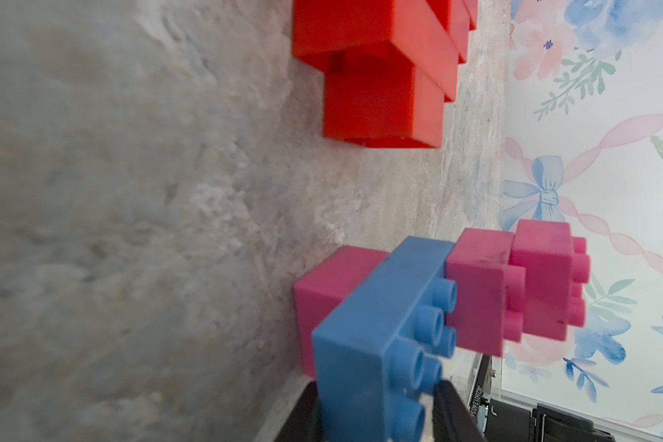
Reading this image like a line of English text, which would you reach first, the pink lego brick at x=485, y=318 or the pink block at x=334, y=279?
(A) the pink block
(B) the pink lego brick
(A) the pink block

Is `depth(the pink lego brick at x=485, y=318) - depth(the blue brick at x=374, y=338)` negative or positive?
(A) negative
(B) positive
(B) positive

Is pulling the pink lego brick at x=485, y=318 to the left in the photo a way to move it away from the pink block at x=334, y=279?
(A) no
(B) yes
(A) no

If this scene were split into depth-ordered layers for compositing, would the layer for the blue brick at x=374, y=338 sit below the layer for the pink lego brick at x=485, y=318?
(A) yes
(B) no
(B) no

